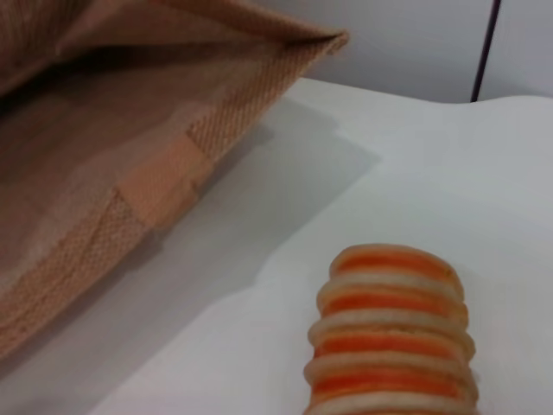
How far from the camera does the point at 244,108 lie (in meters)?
0.24

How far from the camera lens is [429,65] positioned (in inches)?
13.71

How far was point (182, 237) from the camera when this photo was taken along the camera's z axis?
27.0 cm

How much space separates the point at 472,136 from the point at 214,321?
0.18 m

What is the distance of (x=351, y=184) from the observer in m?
0.28

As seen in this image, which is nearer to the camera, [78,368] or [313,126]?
[78,368]

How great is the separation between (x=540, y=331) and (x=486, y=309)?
2.2 centimetres

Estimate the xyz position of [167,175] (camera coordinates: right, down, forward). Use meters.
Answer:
(-0.049, -0.014, 0.223)

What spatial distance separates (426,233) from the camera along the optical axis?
256mm

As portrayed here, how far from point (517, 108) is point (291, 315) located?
19.0cm

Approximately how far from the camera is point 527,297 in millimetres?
227

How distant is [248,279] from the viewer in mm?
248

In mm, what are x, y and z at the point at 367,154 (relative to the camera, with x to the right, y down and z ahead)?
(49, -31, 300)

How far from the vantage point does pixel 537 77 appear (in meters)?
0.32

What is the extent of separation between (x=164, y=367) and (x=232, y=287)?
0.05 meters

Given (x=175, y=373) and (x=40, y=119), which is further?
(x=40, y=119)

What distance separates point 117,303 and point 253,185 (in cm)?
9.4

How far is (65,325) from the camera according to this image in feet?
0.80

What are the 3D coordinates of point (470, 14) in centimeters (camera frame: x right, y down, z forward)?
(11.1, -11.5, 31.2)

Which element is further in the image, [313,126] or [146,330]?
[313,126]

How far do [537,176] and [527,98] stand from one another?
6.8 cm
